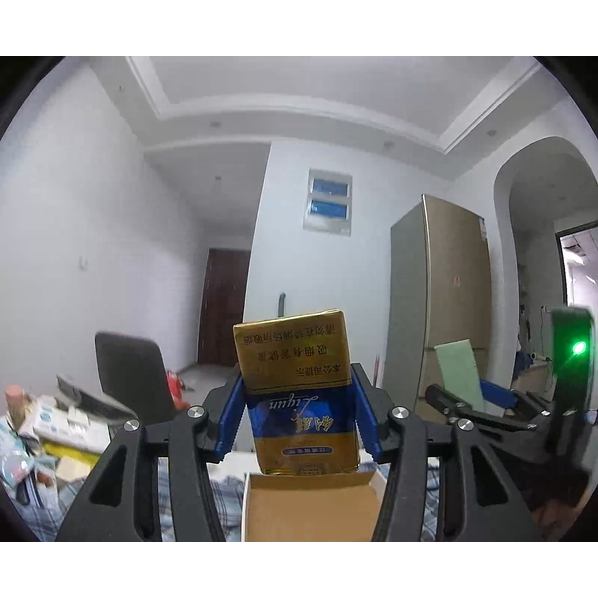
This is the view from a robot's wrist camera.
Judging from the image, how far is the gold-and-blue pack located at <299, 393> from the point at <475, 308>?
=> 1.34 metres.
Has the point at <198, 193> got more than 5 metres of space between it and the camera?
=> Nope.
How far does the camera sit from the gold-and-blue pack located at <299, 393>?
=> 0.10 metres.
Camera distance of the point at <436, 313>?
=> 0.99 metres.
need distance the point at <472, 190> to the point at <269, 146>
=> 1.79 metres.
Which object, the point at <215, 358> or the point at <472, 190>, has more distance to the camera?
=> The point at <215, 358>.
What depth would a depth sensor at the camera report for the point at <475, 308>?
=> 1.01 metres.
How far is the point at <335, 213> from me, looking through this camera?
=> 1.50 metres.
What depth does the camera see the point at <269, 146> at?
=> 1.57 metres.
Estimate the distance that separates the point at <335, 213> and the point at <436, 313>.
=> 0.95 metres.
